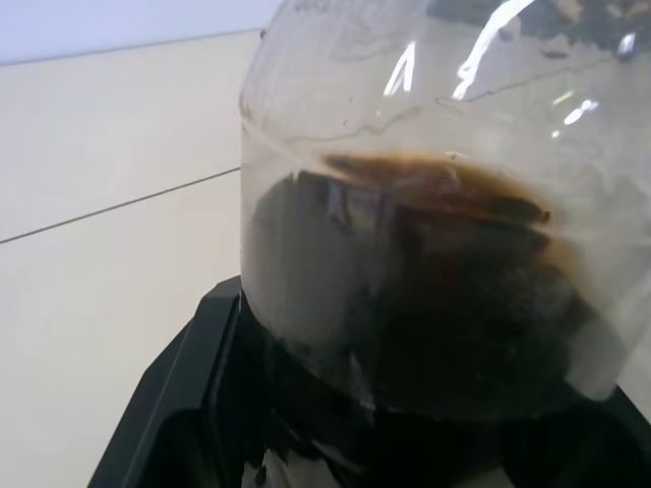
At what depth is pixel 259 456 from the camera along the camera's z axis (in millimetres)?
71

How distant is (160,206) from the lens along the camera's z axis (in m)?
0.211

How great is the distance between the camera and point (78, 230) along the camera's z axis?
0.198 m

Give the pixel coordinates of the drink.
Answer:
(426, 305)

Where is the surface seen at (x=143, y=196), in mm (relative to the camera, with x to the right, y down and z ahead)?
(-100, -27, 219)

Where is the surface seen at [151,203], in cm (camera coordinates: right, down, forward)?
(-9.3, -2.2, 21.3)

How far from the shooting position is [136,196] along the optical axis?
0.219 meters

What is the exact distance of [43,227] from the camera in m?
0.200

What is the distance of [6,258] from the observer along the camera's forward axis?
0.182m

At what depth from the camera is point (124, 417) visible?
6.0cm

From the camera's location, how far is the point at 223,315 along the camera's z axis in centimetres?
7.0

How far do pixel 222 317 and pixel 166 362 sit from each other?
11mm

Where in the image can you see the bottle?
(426, 255)
